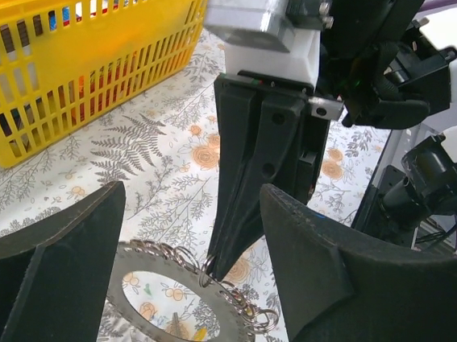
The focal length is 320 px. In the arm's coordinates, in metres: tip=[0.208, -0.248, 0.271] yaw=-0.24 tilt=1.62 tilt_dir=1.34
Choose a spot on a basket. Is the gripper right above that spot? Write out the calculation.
Basket: pixel (64, 60)
Where the gripper would land: (167, 252)
Offset right in the picture: about -0.125 m
Offset up in the picture: about 0.220 m
Picture right, in the arm's axes = (cos(yaw), sin(yaw)) = (cos(-0.24), sin(-0.24)) = (0.971, -0.238)
Picture up, in the arm's axes = (-sin(yaw), cos(yaw)) = (0.238, 0.971)
Move = offset right * picture right + offset up * picture up = -0.125 * (0.971, -0.238) + 0.220 * (0.238, 0.971) = (-0.069, 0.243) m
Target = tip + move = (0.208, -0.248) + (-0.069, 0.243) = (0.139, -0.005) m
Distance to move = sqrt((-0.069)^2 + 0.243^2) = 0.253 m
Lined up (within 0.02 m)? 0.253 >= 0.02, so no
